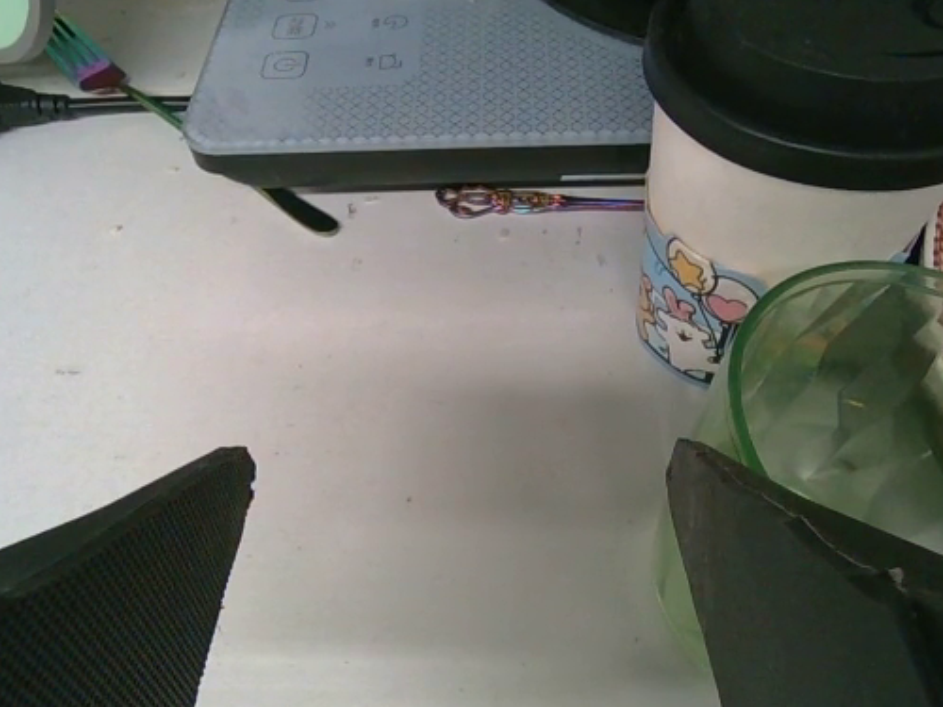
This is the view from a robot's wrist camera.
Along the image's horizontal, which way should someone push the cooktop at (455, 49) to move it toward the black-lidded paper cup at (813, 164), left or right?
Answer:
right
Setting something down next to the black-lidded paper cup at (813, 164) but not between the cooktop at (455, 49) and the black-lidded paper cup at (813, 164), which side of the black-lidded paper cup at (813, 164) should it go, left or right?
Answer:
right
